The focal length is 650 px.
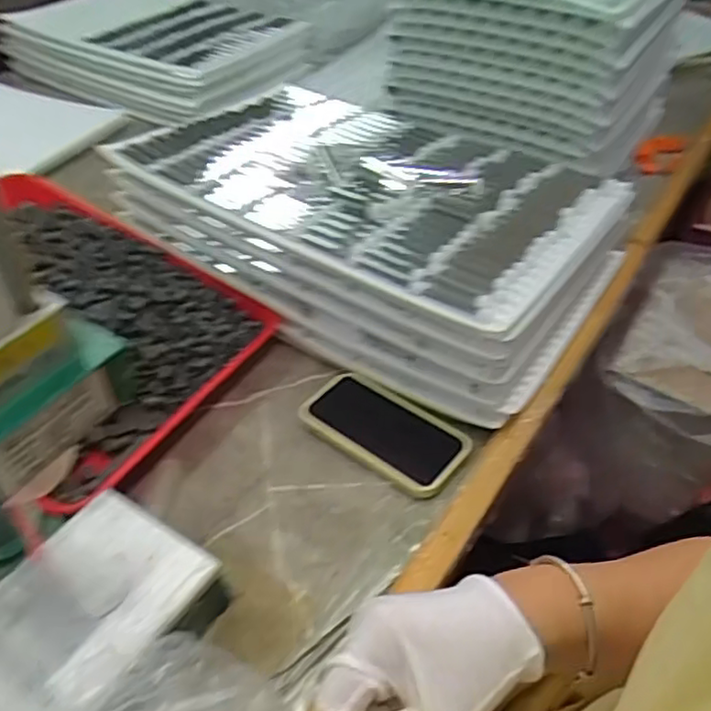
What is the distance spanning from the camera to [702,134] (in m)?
1.042

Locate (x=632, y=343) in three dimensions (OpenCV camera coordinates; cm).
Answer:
(43.2, -1.9, 100.9)

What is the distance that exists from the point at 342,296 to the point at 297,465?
0.163 metres

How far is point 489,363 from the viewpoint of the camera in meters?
0.547

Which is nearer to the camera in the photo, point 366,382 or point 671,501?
point 366,382

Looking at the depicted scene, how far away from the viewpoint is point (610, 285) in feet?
2.452

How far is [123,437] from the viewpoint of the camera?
0.590 meters

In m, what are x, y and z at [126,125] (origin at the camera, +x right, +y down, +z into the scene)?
(-0.395, -0.397, 1.119)

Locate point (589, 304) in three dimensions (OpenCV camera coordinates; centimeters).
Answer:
(25.6, -5.6, 71.0)

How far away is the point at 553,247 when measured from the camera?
622 mm

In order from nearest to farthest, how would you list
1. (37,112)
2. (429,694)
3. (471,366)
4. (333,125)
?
1. (429,694)
2. (471,366)
3. (333,125)
4. (37,112)

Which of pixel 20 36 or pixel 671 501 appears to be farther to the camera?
pixel 20 36

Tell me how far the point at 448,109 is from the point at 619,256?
31.5 centimetres

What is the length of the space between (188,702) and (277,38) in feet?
4.045

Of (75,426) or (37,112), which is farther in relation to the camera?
(37,112)

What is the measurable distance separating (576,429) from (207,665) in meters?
0.736

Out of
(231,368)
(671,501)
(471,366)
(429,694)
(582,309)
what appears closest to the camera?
(429,694)

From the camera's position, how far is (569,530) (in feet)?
3.660

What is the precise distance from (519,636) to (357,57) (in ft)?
4.625

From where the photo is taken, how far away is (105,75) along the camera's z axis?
1.160 m

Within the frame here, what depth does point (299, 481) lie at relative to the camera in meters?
0.575

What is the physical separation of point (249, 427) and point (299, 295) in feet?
0.465

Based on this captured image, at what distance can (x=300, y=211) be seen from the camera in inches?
25.67
